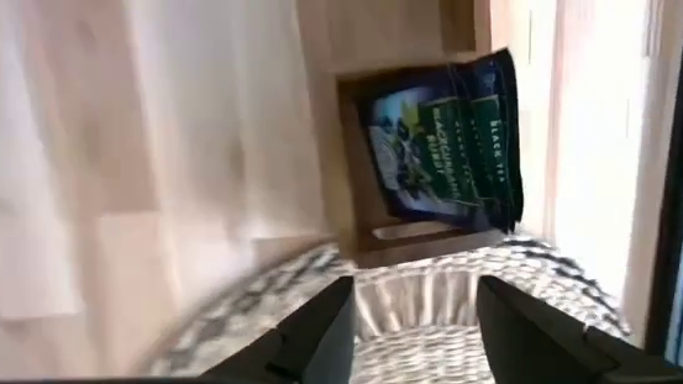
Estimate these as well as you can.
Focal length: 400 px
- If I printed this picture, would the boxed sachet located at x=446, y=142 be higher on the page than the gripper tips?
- yes
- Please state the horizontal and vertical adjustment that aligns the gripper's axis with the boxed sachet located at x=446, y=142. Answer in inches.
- 0.5 in to the right, 1.1 in up
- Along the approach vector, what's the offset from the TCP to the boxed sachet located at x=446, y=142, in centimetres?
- 6.4 cm
